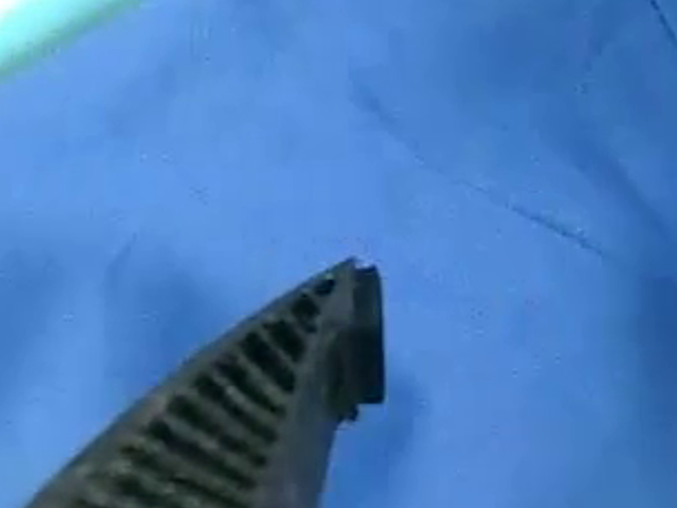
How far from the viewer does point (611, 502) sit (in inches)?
8.65

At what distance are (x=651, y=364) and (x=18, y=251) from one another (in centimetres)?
13.8

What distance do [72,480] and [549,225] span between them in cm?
13.7

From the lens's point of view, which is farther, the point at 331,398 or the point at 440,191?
the point at 440,191

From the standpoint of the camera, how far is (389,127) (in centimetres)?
21.5

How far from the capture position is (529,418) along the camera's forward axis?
0.217m

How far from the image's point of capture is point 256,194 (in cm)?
22.1

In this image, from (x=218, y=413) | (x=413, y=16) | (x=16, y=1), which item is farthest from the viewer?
(x=16, y=1)

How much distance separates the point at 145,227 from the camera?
0.224m

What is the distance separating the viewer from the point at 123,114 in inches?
8.74

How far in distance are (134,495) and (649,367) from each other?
145mm

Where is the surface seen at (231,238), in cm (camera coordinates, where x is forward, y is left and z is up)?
(22.2, 2.3, 0.4)

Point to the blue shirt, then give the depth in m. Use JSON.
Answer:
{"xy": [416, 149], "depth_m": 0.215}

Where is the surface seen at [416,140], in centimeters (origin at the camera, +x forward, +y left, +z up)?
(21.5, -1.7, 2.4)

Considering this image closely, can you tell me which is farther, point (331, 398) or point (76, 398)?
point (76, 398)

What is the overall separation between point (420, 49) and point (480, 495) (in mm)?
96

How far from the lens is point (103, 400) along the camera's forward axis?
0.223 m

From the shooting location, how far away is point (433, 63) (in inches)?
8.27
